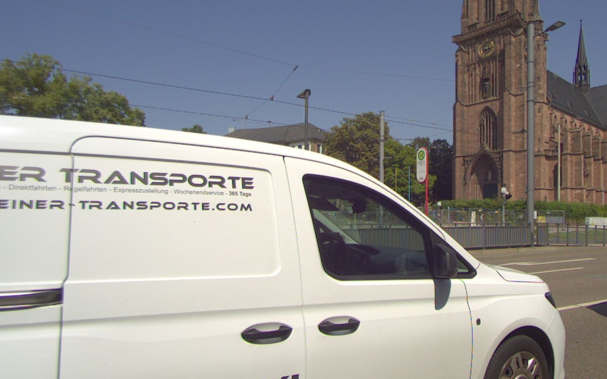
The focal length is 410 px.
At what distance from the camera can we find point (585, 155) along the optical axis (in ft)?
226

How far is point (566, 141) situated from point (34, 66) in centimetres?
8076

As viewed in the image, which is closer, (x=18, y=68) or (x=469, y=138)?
(x=18, y=68)

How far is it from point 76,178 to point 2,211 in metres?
0.25

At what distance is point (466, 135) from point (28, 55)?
76.9 m

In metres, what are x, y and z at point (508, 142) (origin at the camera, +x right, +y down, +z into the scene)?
(33.50, -7.31, 63.98)

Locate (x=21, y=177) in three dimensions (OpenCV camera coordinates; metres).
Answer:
(-1.02, -0.04, 1.57)

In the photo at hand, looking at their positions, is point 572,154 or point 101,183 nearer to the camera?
point 101,183

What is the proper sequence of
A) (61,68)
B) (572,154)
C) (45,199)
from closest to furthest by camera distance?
(45,199) → (61,68) → (572,154)

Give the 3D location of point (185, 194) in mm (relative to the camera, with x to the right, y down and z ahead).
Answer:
(-485, 20, 1741)

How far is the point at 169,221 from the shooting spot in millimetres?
1757

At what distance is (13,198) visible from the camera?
1.54m

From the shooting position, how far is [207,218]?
175cm

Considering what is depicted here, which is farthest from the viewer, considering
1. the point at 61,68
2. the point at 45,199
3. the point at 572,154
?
the point at 572,154

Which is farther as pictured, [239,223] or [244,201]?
[244,201]

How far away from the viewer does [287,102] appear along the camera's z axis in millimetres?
2066

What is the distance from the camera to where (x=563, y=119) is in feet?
248

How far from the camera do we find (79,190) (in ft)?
5.30

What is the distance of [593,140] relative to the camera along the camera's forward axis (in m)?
72.5

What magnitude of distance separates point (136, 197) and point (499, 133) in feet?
242

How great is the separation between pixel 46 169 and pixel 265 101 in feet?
3.04

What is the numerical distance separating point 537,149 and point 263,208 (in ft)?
257

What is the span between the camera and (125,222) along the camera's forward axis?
1.70 meters
